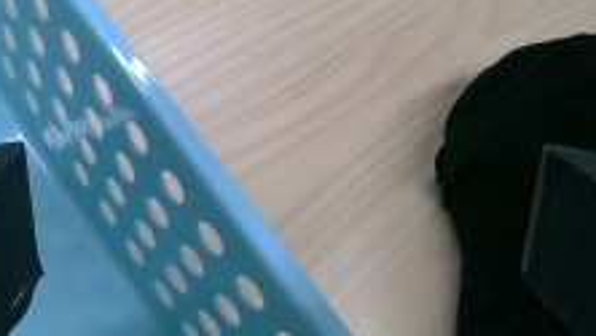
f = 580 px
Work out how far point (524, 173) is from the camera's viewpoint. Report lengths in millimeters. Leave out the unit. 218
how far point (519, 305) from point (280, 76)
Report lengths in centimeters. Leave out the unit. 12.8
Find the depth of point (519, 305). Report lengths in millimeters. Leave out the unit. 203
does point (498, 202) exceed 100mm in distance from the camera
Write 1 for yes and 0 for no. 1
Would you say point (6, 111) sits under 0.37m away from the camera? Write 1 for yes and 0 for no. 1
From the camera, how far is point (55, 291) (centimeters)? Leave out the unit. 18.0
